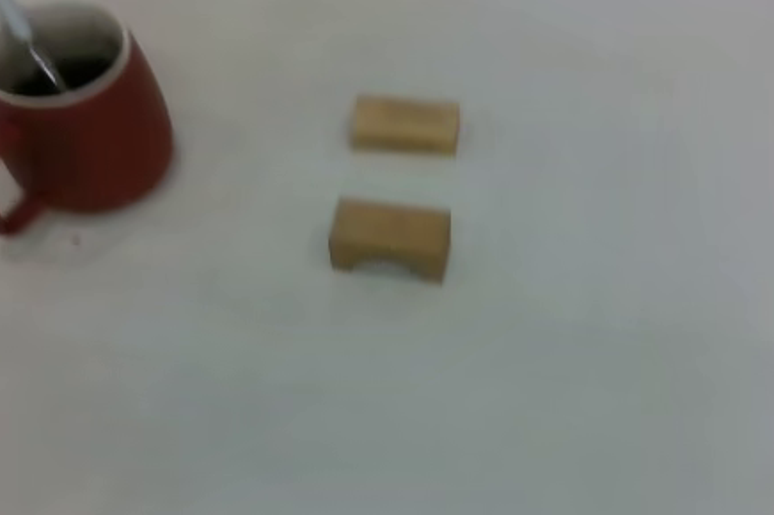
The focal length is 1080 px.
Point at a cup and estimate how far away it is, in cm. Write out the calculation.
Pixel: (87, 134)
Opposite edges: (32, 10), (83, 211)
Size in pixels = sqrt((83 - 32)^2 + (211 - 10)^2) = 207 px
True size: about 10.8 cm
Depth = focal length * true size / size in pixels = 1080 * 10.8 / 207 = 56.3 cm
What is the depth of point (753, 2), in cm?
66.8
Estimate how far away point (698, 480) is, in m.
0.512
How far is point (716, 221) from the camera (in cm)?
58.7
